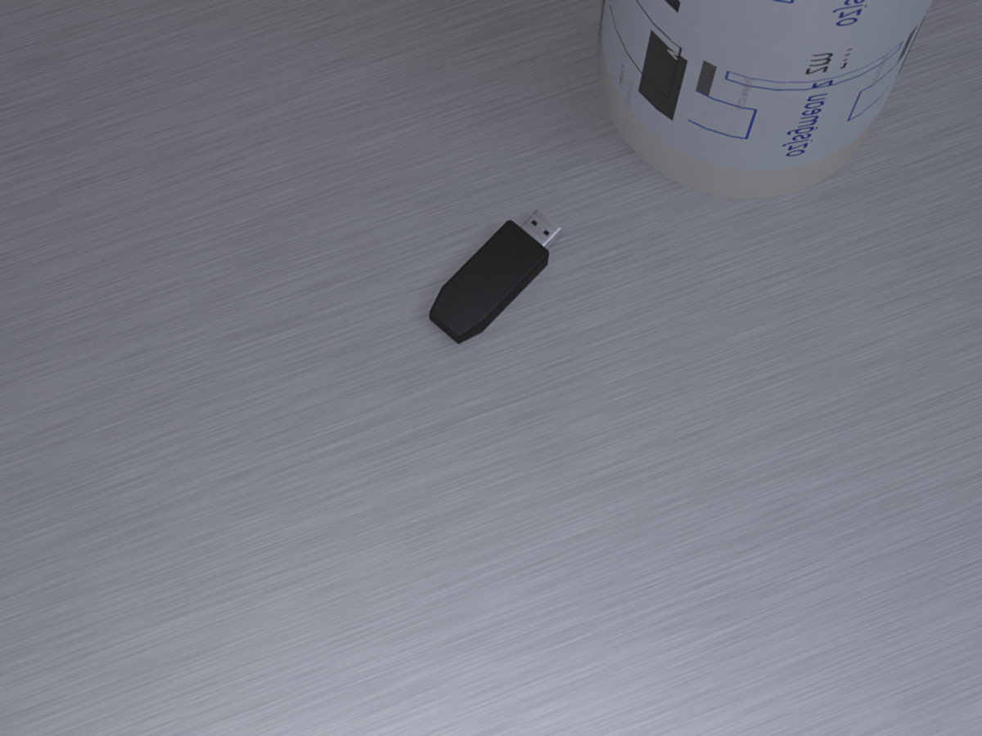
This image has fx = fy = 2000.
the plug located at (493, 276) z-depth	44.7 cm
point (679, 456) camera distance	44.2 cm
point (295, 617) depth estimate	42.7 cm
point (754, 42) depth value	39.7 cm
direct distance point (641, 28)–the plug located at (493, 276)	6.5 cm
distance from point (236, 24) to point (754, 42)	13.8 cm
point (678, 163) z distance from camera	45.6 cm
